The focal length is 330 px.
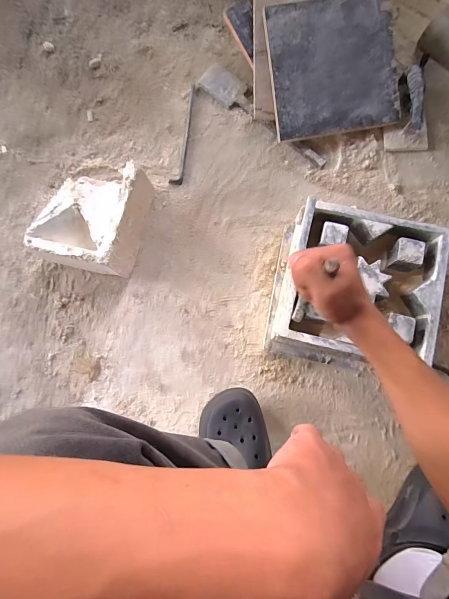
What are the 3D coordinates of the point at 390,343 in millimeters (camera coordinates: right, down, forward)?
(164, 43, 322)

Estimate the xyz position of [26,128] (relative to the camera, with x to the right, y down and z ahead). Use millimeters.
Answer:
(-442, -383, 731)

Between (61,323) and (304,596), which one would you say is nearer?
(304,596)

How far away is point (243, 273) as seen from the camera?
2.126 feet

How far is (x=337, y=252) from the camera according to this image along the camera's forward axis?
321mm

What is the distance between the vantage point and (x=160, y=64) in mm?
733

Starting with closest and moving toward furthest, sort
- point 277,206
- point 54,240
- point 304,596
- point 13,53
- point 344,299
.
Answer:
point 304,596 < point 344,299 < point 54,240 < point 277,206 < point 13,53

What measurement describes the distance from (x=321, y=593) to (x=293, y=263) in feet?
0.83

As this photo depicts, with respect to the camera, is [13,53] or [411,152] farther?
[13,53]

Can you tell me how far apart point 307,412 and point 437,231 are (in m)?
0.37

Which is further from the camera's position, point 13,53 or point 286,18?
point 13,53

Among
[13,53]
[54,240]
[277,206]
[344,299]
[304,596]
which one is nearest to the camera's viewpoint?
[304,596]

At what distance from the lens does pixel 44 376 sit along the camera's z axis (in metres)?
0.64

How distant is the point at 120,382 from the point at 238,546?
52.4cm

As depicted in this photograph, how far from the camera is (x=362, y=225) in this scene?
1.717ft

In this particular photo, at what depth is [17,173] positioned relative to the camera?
0.71 m

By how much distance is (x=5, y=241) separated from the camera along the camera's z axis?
695mm

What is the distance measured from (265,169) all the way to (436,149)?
13.96 inches

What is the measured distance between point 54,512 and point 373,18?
87.7 centimetres

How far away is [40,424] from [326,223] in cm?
46.8

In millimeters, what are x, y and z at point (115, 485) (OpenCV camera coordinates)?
(-49, 83, 146)

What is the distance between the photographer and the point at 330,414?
1.953 ft

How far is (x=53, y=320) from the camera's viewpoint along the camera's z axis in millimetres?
654
